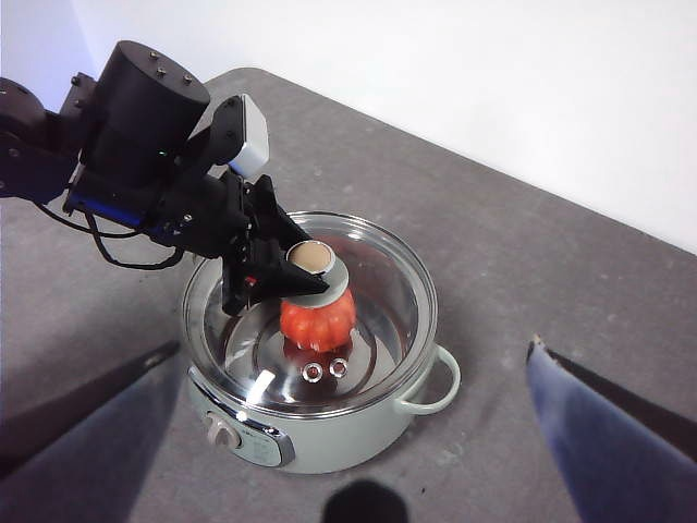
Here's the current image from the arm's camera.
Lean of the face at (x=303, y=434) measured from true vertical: 4 deg
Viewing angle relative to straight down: 43 deg
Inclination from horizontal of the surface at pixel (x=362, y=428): 87 deg
